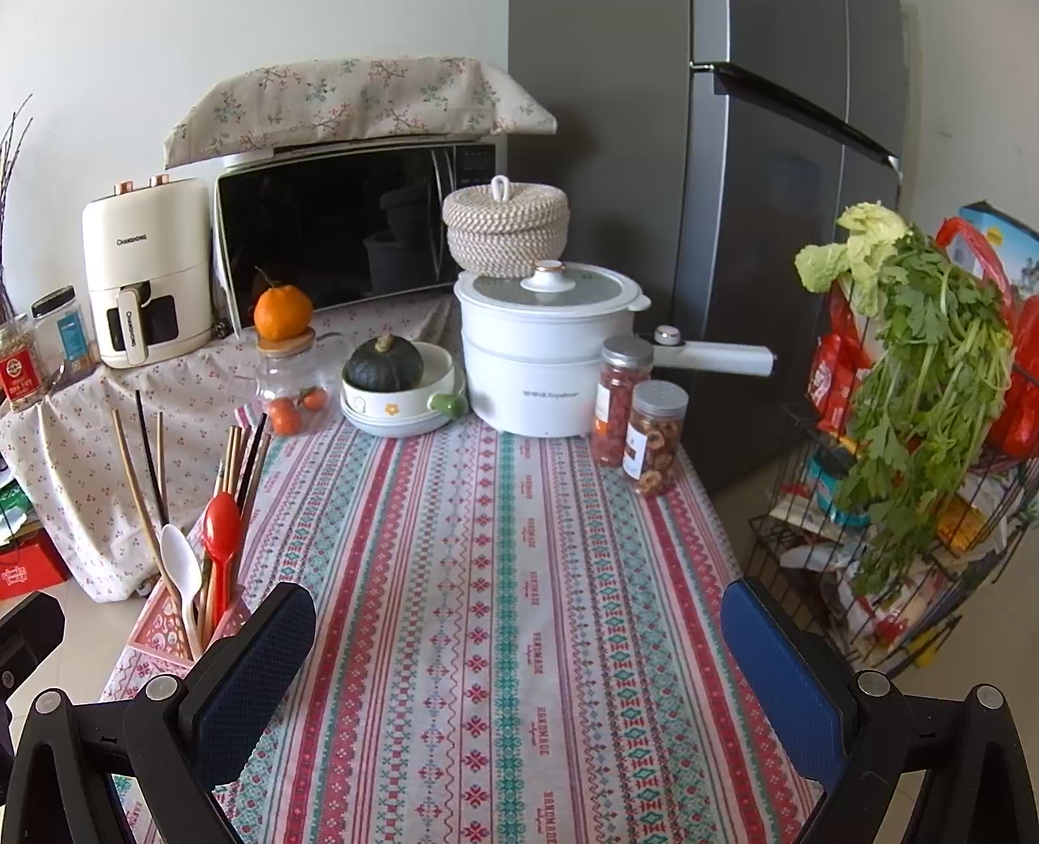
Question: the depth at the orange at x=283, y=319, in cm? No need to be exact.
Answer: 56 centimeters

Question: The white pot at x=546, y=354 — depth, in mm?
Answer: 539 millimeters

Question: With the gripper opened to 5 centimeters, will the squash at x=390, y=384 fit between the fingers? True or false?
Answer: False

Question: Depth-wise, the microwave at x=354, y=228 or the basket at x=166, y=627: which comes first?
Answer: The basket

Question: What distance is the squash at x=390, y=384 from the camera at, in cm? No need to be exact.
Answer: 59 centimeters

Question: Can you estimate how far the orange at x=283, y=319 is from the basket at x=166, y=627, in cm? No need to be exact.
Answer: 42 centimeters

